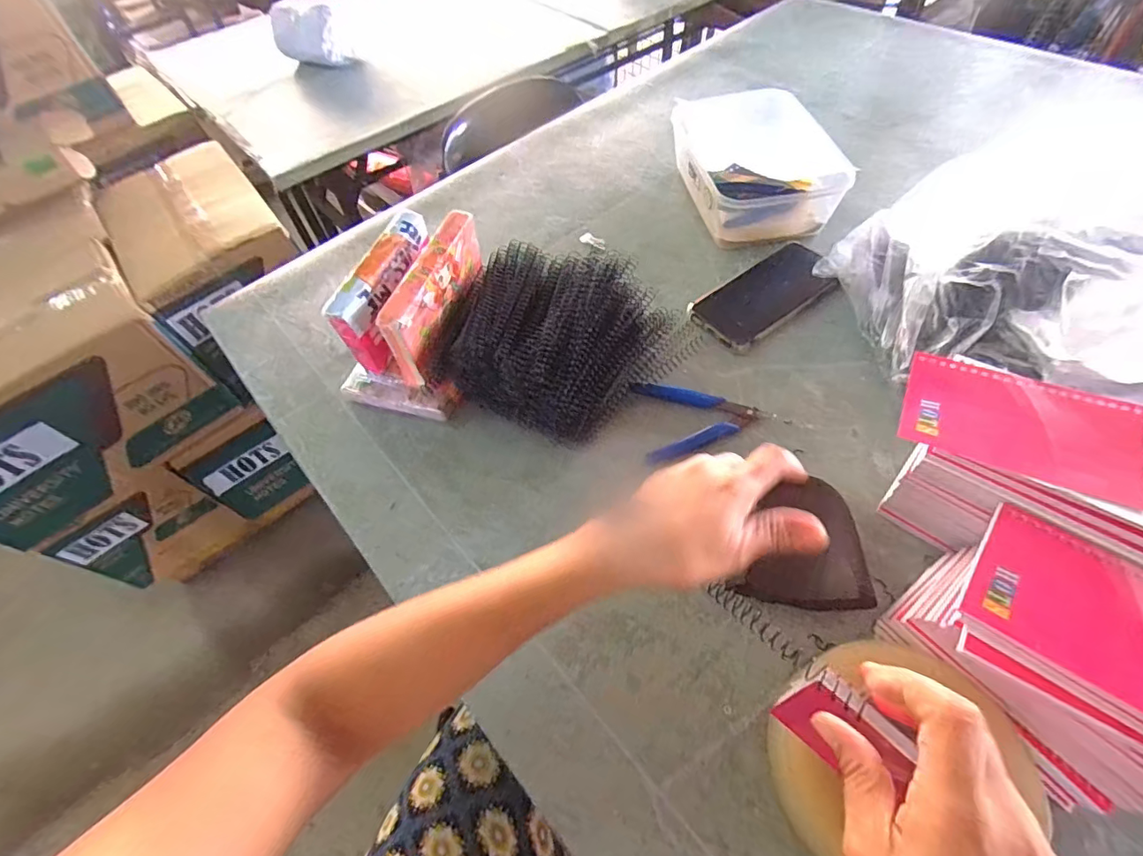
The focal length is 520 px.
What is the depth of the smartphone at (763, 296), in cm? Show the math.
Edge pixels: (703, 329), (822, 255)
Physical size across the line of sight: about 15.2 cm
Size in pixels = sqrt((822 - 703)^2 + (329 - 255)^2) = 140 px
Distance from the camera = focal length * physical size / size in pixels = 520 * 15.2 / 140 = 56.5 cm
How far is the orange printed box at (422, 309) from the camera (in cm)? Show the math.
Edge pixels: (472, 214), (398, 374)
Physical size across the line of sight: about 17.2 cm
Size in pixels = sqrt((472 - 398)^2 + (374 - 214)^2) = 176 px
Distance from the camera = focal length * physical size / size in pixels = 520 * 17.2 / 176 = 50.8 cm
